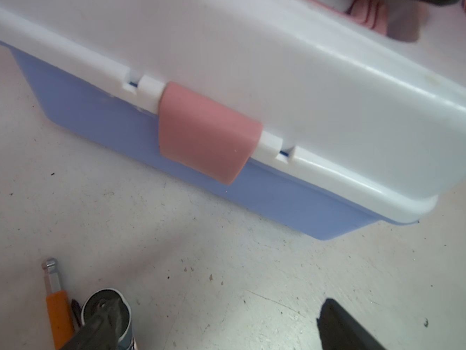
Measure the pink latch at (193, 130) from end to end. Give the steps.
Real span: about 4.5 cm
Opposite edges: (158, 114), (249, 157)
Span in pixels = sqrt((249 - 158)^2 + (157 - 114)^2) = 101 px
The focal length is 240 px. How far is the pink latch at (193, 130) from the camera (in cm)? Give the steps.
Depth = focal length * real span / span in pixels = 240 * 4.5 / 101 = 10.7 cm
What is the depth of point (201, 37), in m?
0.086
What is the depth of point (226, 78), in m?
0.095
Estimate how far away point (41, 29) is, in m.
0.101
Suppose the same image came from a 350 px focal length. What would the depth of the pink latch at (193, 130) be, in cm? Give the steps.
Depth = focal length * real span / span in pixels = 350 * 4.5 / 101 = 15.6 cm
